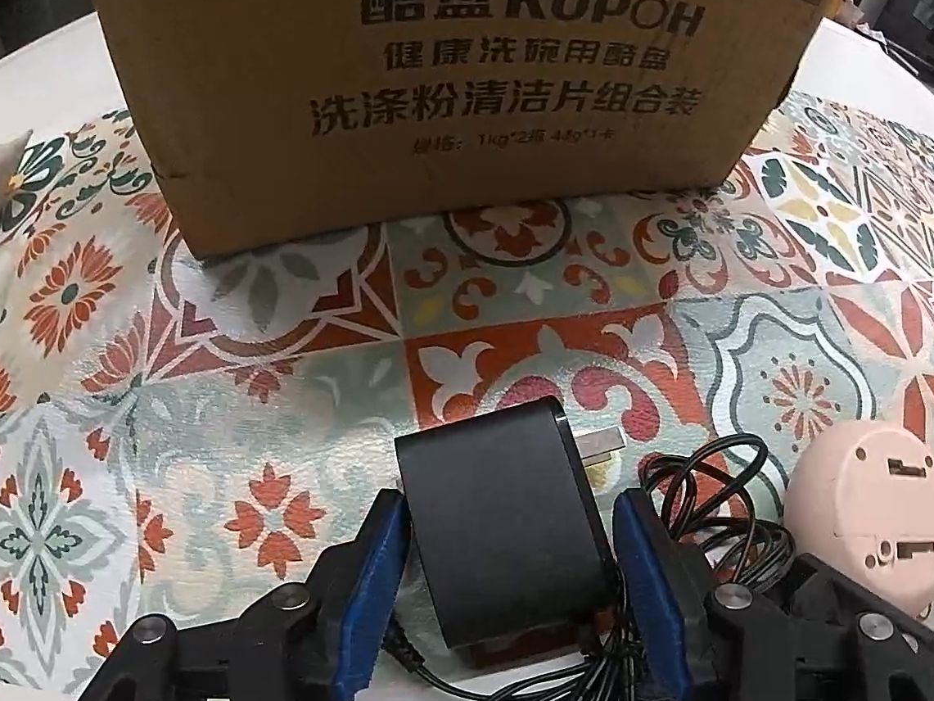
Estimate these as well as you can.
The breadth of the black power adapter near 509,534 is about 4.0 centimetres.
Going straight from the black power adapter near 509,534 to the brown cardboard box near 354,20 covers 12.8 centimetres.
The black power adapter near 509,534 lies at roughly 10.4 centimetres from the camera.
